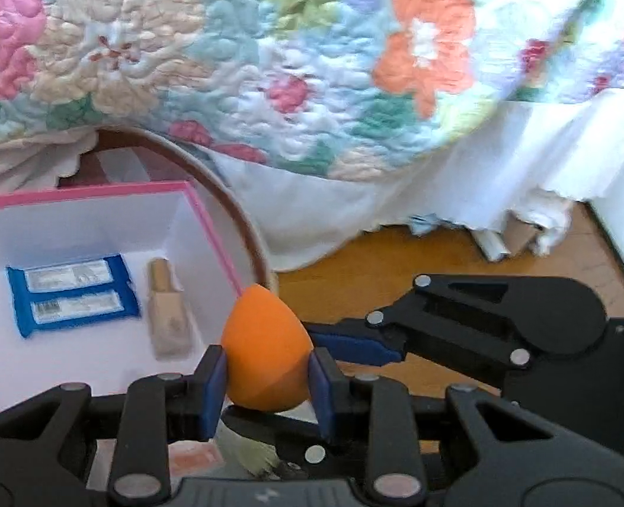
- spatial distance the beige bottle at (165, 310) to point (312, 31) (cm): 28.7
- spatial distance the floral quilt at (200, 6) to the orange sponge at (265, 356) (cm): 26.7
- spatial distance point (188, 295) to point (245, 321) (cm): 31.5
- spatial distance point (128, 112) to point (514, 283) (cm): 35.3
- spatial distance point (616, 74) to point (443, 355) (cm): 62.3
- lens-to-floral quilt at (200, 6) distance (cm): 28.5
- the orange sponge at (265, 356) depth (cm): 14.5
- farther object (the beige bottle at (165, 310) | point (312, 31)): beige bottle at (165, 310)
